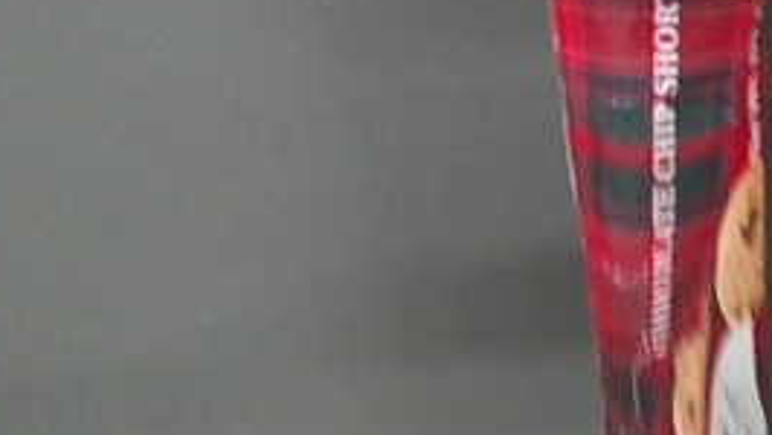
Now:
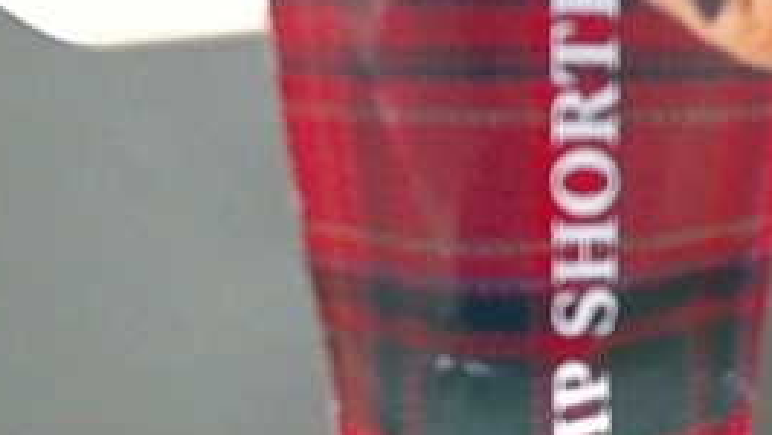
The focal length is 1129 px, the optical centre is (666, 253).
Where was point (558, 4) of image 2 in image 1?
moved
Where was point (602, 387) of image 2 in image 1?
moved
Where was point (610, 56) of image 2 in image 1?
moved
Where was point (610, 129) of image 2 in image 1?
moved
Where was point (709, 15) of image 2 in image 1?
moved
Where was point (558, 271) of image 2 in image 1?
moved
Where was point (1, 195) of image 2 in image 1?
out of view
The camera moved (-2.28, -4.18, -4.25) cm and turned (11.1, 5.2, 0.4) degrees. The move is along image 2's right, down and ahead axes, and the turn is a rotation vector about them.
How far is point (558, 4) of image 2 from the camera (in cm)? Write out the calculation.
Match in image 1: it moved, so can't triangulate
Estimated depth ~ 6.6 cm
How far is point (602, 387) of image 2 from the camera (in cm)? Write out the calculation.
Match in image 1: it moved, so can't triangulate
Estimated depth ~ 7.6 cm
